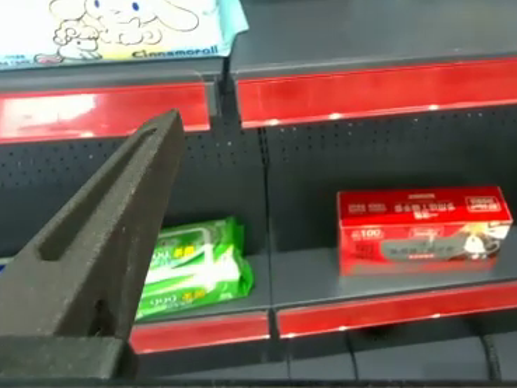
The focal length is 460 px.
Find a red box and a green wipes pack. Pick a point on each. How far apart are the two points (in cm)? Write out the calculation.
Red box: at (426, 229), depth ≈ 63.8 cm
Green wipes pack: at (198, 275), depth ≈ 65.3 cm
Offset across the image ≈ 32.7 cm
Depth offset = 65.3 - 63.8 = 1.5 cm
Distance = sqrt(offset across the image^2 + depth offset^2) = sqrt(32.7^2 + 1.5^2) = 32.7 cm
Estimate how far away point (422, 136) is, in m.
0.90
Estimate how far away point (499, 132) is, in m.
0.91
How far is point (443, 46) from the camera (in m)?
0.41
